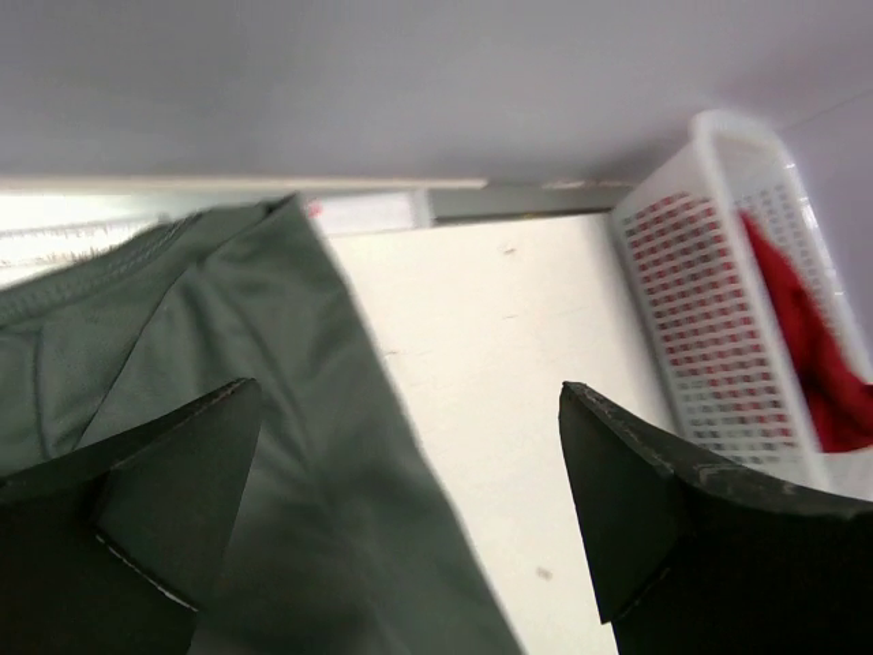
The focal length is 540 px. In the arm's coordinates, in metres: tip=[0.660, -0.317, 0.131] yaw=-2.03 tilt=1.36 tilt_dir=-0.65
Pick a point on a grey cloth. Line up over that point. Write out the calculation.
Grey cloth: pixel (274, 452)
Going straight down, the gripper lands at: (252, 446)
Error right in the image ≈ 0.009 m
Error up in the image ≈ -0.001 m
Image right, in the arm's axes = (cos(yaw), sin(yaw)) = (cos(-2.03), sin(-2.03)) = (-0.443, -0.896)
Image up, in the arm's axes = (-sin(yaw), cos(yaw)) = (0.896, -0.443)
Move = error right * image right + error up * image up = 0.009 * (-0.443, -0.896) + (-0.001) * (0.896, -0.443) = (-0.005, -0.008) m
New position = tip + move = (0.660, -0.317) + (-0.005, -0.008) = (0.655, -0.325) m
Distance to move = sqrt((-0.005)^2 + (-0.008)^2) = 0.009 m
Lined up before moving (within 0.02 m)? 0.009 < 0.02, so yes
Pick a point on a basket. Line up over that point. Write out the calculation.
Basket: pixel (682, 314)
Going straight down, the gripper lands at: (252, 446)
Error right in the image ≈ 0.315 m
Error up in the image ≈ 0.137 m
Image right, in the arm's axes = (cos(yaw), sin(yaw)) = (cos(-2.03), sin(-2.03)) = (-0.443, -0.896)
Image up, in the arm's axes = (-sin(yaw), cos(yaw)) = (0.896, -0.443)
Move = error right * image right + error up * image up = 0.315 * (-0.443, -0.896) + 0.137 * (0.896, -0.443) = (-0.017, -0.343) m
New position = tip + move = (0.660, -0.317) + (-0.017, -0.343) = (0.643, -0.660) m
Distance to move = sqrt((-0.017)^2 + (-0.343)^2) = 0.343 m
Lined up before moving (within 0.02 m)? 0.343 >= 0.02, so no
